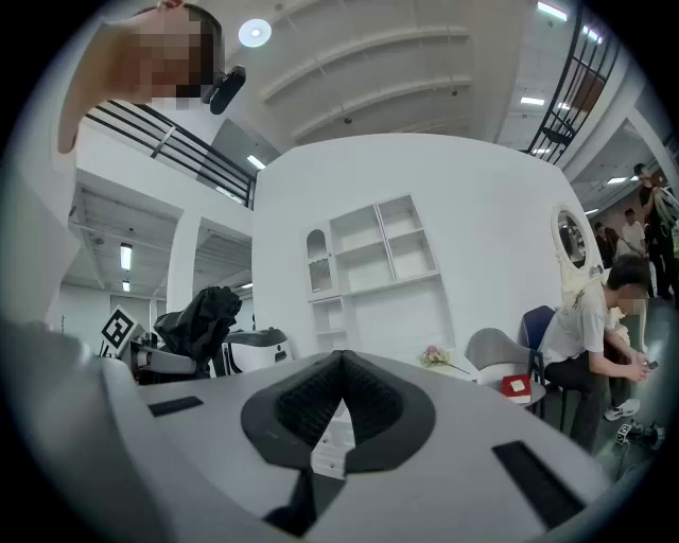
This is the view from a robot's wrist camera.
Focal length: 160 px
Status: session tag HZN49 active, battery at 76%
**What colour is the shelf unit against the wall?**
The shelf unit is white.

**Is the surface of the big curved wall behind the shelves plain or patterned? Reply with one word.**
Plain

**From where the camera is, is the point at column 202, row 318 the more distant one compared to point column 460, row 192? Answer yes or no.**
No

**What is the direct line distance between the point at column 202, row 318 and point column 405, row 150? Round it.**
About 2.1 m

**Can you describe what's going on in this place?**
This is a wide fisheye view of a bright indoor space with white walls, a built-in-looking white shelf unit and black railings on an upper level. Someone sits on a chair at the right, with more people standing behind, while a gripper fills the foreground. Chairs, some flowers and a dark covered bundle are also around the room.

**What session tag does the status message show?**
The session tag is HZN49.

